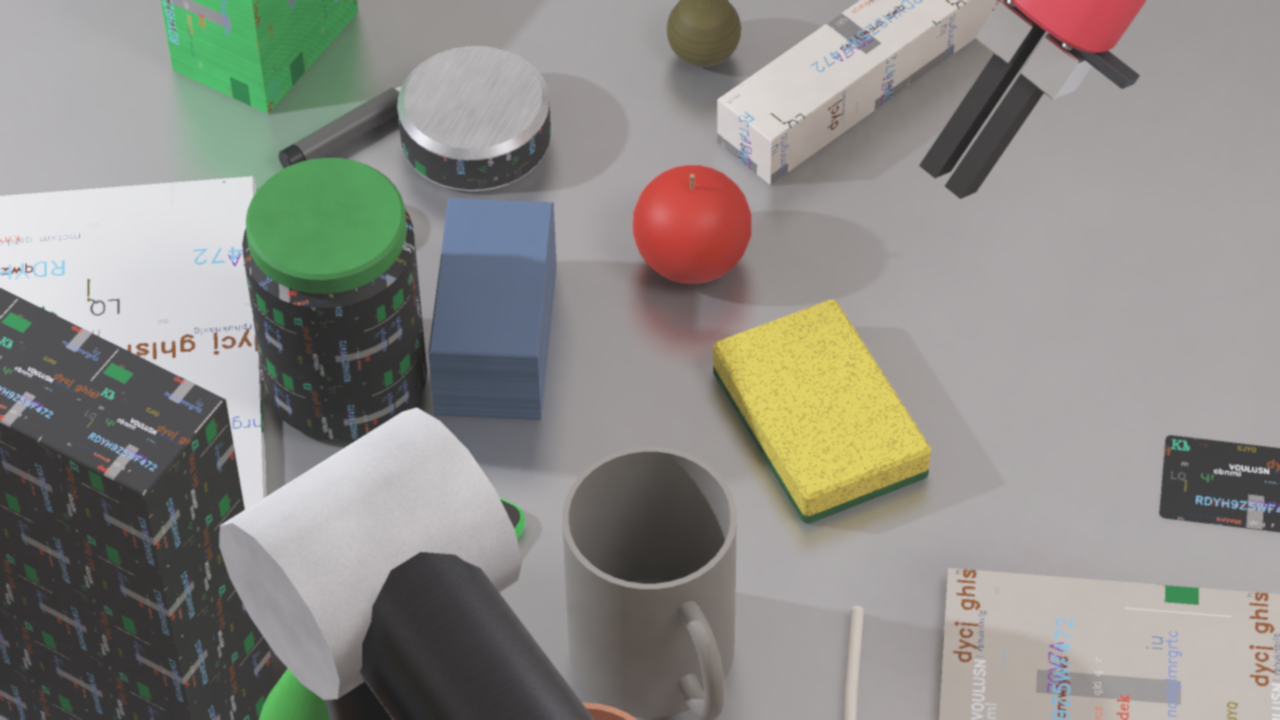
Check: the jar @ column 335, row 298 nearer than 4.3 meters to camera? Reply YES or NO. YES
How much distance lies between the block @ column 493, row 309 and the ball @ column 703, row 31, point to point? About 0.24 meters.
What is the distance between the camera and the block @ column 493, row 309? That's 1.83 meters.
